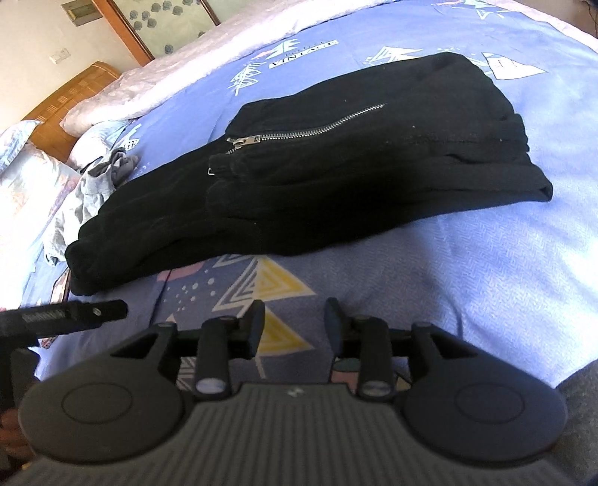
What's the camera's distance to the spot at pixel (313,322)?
Close to 16.4 centimeters.
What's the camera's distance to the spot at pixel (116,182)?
Close to 43.8 centimeters.
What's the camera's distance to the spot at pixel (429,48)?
Close to 32.8 centimeters.
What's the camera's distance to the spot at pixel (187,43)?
Close to 165.0 centimeters.
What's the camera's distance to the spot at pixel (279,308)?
Close to 17.9 centimeters.
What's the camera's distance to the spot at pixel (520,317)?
Close to 11.2 centimeters.
